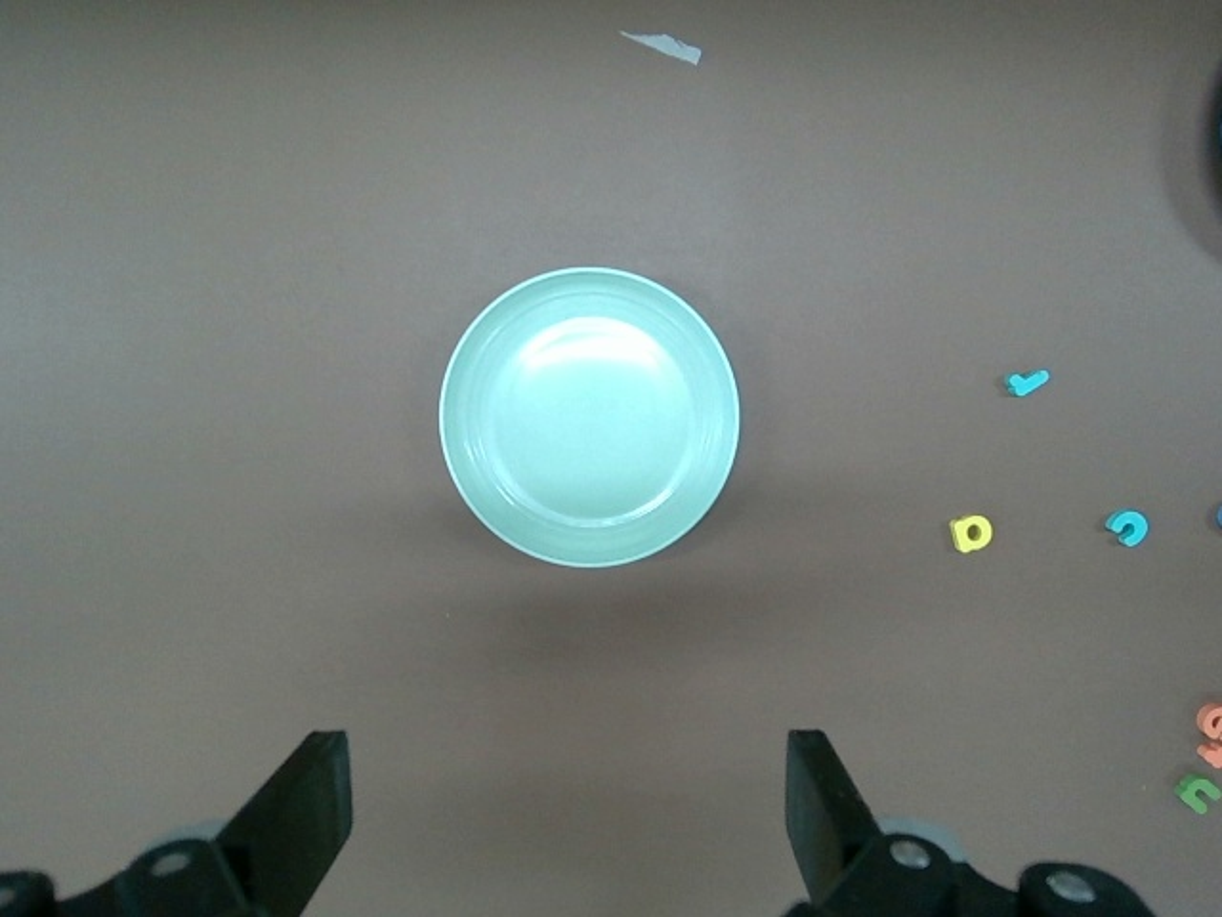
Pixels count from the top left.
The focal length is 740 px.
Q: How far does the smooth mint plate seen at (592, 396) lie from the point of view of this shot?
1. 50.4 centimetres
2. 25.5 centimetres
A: 1. 50.4 centimetres
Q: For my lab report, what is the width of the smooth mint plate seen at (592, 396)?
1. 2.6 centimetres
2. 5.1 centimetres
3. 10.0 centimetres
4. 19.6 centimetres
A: 4. 19.6 centimetres
